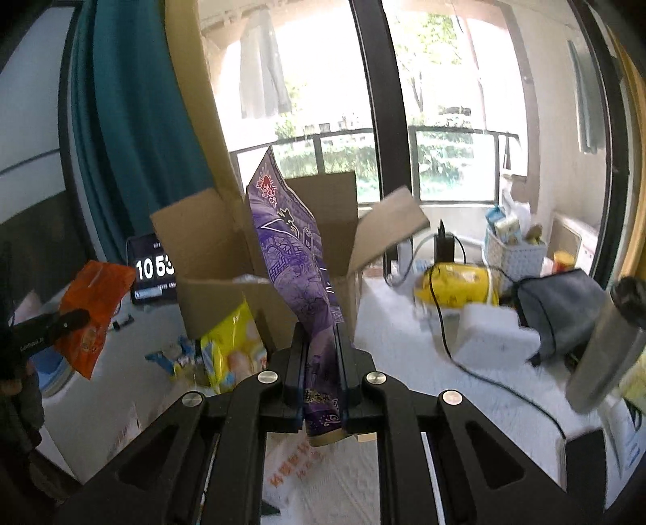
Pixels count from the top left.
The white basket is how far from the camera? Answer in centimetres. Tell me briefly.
About 31.3 centimeters.
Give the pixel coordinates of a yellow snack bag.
x=229, y=347
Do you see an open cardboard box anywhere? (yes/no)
Yes.
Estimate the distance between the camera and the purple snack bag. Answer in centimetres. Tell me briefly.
About 10.3 centimeters.
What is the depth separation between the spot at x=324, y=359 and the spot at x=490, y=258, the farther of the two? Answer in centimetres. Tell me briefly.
28.1 centimeters behind.
